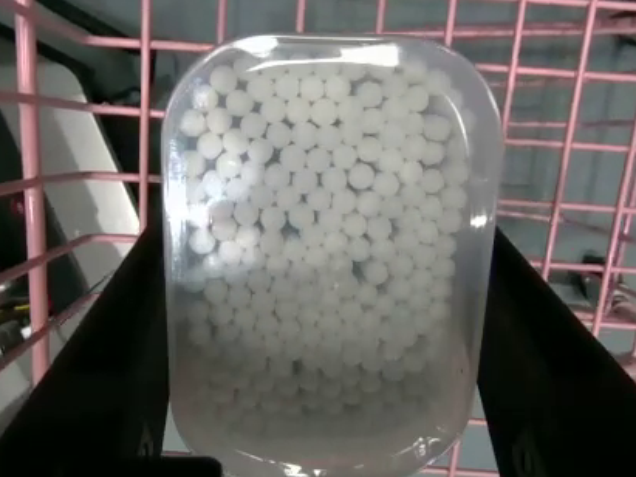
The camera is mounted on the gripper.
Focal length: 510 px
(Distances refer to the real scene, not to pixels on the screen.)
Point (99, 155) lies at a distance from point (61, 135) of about 0.049 m.
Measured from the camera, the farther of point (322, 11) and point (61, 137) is point (322, 11).
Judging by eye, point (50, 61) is 0.524 m from the camera.
